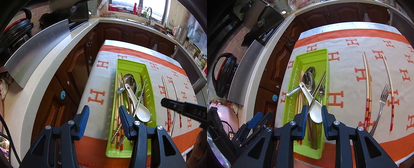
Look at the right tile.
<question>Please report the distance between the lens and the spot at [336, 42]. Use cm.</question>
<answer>About 27.5 cm from the camera.</answer>
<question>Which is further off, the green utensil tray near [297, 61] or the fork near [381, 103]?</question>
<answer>The green utensil tray, I'd say.</answer>
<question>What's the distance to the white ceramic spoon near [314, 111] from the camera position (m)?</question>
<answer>0.200 m or so.</answer>
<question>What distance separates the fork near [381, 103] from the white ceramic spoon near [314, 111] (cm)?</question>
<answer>approx 18.3 cm</answer>
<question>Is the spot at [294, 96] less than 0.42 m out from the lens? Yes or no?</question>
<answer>Yes.</answer>
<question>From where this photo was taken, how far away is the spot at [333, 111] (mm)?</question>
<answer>About 198 mm from the camera.</answer>
